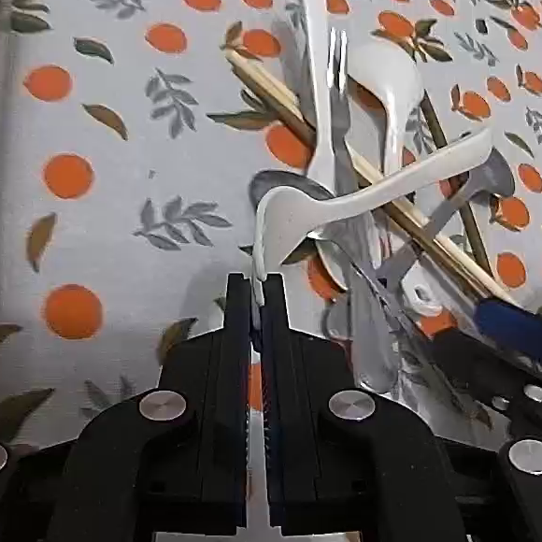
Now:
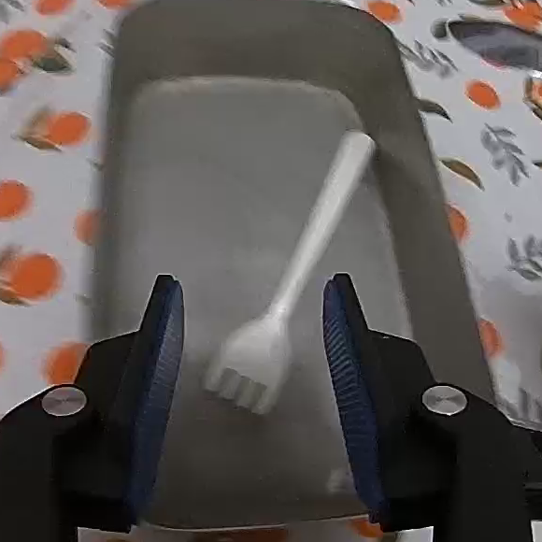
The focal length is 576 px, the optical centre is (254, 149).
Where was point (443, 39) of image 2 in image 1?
out of view
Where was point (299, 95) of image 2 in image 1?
out of view
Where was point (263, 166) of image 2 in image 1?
out of view
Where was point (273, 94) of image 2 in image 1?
out of view
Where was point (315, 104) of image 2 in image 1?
out of view
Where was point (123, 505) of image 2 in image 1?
on the gripper
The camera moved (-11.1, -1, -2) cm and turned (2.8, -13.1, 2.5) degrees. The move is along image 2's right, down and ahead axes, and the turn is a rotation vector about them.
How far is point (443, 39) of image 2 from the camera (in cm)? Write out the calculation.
Same point in image 1: out of view, so can't triangulate
Estimated depth ≈ 33.6 cm
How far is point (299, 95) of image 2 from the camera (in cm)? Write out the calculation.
Same point in image 1: out of view, so can't triangulate
Estimated depth ≈ 28.8 cm
